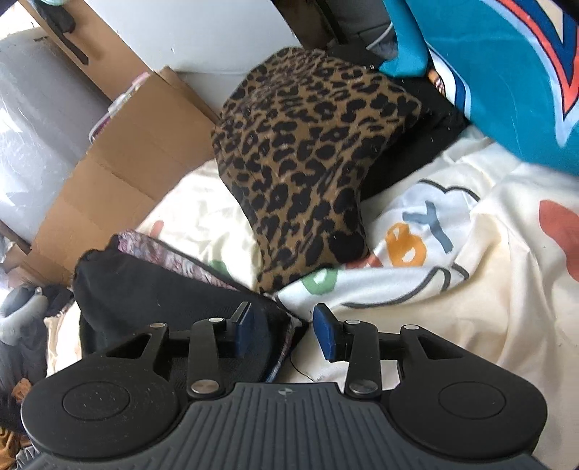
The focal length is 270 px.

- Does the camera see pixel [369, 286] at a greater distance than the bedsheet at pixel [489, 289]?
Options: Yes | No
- Yes
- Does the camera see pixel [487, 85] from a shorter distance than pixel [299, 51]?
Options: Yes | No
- Yes
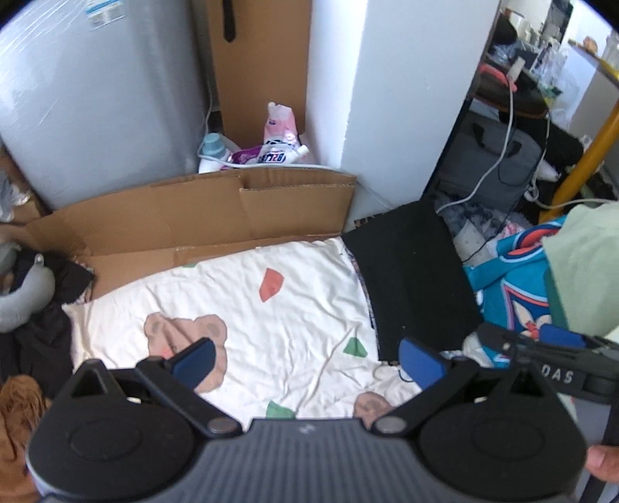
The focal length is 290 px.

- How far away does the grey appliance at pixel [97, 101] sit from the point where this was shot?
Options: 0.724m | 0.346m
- 0.346m
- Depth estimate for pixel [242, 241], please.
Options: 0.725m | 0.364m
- 0.725m
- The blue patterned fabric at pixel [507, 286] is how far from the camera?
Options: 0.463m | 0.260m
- 0.463m
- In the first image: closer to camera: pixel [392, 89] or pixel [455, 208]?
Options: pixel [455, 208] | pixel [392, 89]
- pixel [455, 208]
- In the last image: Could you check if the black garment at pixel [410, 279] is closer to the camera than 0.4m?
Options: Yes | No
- No
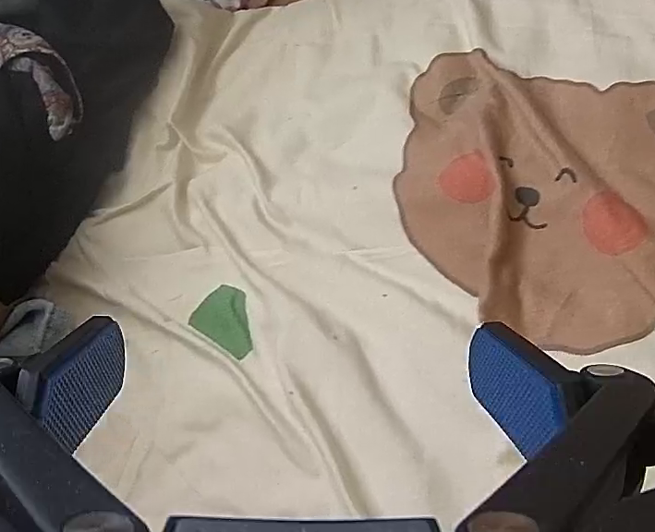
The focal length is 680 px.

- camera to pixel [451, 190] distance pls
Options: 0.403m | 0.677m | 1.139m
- 0.403m
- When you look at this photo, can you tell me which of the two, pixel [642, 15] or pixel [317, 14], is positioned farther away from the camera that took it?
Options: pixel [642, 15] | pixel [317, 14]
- pixel [317, 14]
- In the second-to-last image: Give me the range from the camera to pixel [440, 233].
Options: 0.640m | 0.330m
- 0.640m
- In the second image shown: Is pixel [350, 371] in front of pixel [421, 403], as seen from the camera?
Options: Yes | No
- No
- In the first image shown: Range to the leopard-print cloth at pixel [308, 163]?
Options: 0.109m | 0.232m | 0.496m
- 0.232m
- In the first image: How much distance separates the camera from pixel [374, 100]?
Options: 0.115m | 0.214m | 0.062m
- 0.214m
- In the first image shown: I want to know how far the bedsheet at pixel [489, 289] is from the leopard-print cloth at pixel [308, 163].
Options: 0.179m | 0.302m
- 0.179m
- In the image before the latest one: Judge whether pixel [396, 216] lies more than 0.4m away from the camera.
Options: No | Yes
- Yes
